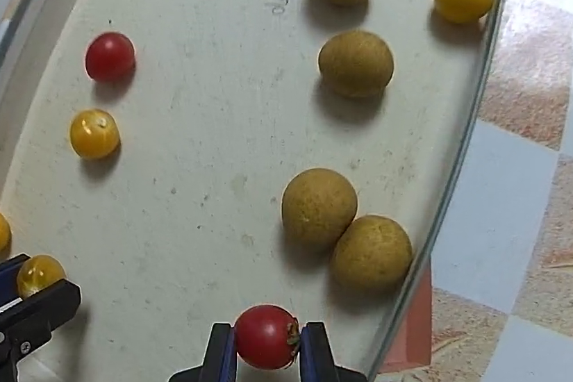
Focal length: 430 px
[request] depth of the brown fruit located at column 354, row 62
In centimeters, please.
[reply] 14
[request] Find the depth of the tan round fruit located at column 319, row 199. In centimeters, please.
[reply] 14
